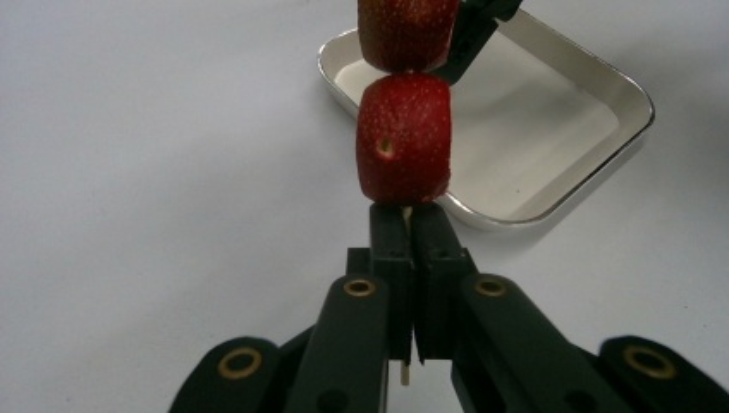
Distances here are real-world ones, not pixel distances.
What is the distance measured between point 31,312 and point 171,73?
0.458 ft

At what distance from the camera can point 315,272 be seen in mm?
156

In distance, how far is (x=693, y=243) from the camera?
18.0 cm

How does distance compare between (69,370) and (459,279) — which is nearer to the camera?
(459,279)

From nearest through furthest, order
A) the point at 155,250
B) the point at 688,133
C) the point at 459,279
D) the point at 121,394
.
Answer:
1. the point at 459,279
2. the point at 121,394
3. the point at 155,250
4. the point at 688,133

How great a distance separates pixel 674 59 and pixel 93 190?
0.372m

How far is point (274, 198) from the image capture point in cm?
17.4

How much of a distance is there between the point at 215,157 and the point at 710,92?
31.5 cm

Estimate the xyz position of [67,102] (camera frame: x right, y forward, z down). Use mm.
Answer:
(-158, 197, -55)

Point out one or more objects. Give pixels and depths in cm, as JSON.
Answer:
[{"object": "tray", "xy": [551, 129], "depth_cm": 21.1}]

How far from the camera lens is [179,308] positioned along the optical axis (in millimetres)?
144

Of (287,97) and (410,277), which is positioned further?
(287,97)

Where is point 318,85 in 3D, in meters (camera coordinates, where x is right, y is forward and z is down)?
(-0.027, 0.218, -0.071)

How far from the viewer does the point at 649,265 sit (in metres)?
0.172

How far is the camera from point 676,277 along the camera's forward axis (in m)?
0.169

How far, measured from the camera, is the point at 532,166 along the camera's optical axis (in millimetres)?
196

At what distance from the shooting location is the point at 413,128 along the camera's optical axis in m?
0.083

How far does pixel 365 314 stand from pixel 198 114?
0.175 meters
